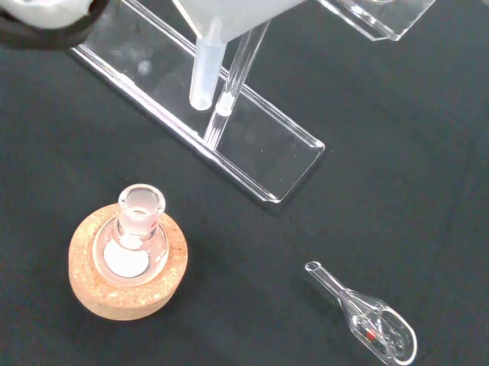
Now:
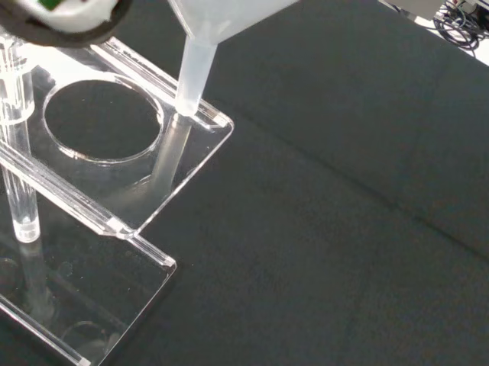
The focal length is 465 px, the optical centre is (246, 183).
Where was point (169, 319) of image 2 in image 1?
[322, 182]
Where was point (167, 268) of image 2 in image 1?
[317, 148]
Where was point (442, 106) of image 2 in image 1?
out of view
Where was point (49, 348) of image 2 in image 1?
[246, 185]
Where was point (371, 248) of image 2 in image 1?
[464, 162]
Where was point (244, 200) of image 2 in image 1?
[366, 114]
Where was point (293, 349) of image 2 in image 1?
[411, 217]
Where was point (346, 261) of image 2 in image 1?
[446, 167]
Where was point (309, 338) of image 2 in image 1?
[422, 212]
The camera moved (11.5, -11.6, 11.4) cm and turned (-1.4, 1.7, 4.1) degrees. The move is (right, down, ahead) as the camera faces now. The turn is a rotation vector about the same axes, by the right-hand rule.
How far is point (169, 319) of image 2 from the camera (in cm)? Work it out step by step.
In image 1: (322, 182)
Lens distortion: small
With the camera's turn undone = (322, 182) rotated by (1.4, -1.7, -4.1) degrees = (307, 166)
Parallax in y = 166 - 319 = -153 px
Pixels from centre = 166 - 183 = -17 px
Depth = (focal length × move down - pixels from centre × move ahead) / parallax = (465 × (-11.6) - (-17) × 11.4) / (-153) = (-5394 - (-193.8)) / (-153) = -5200.2 / (-153) = 34.0 cm
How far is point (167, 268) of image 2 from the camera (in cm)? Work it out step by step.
In image 1: (317, 148)
Lens distortion: small
With the camera's turn undone = (317, 148) rotated by (1.4, -1.7, -4.1) degrees = (300, 132)
Parallax in y = 132 - 268 = -136 px
Pixels from centre = 132 - 183 = -51 px
Depth = (focal length × move down - pixels from centre × move ahead) / parallax = (465 × (-11.6) - (-51) × 11.4) / (-136) = (-5394 - (-581.4)) / (-136) = -4812.6 / (-136) = 35.4 cm
